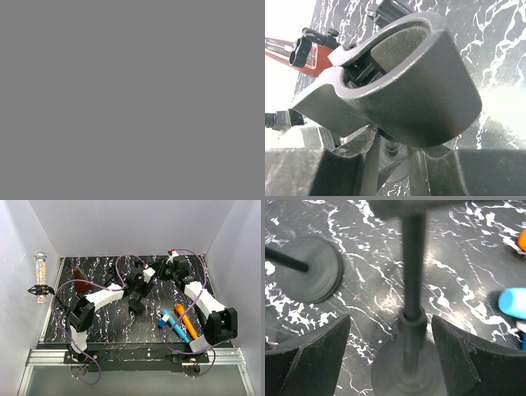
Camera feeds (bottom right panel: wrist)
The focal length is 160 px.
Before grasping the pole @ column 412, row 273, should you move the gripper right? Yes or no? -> yes
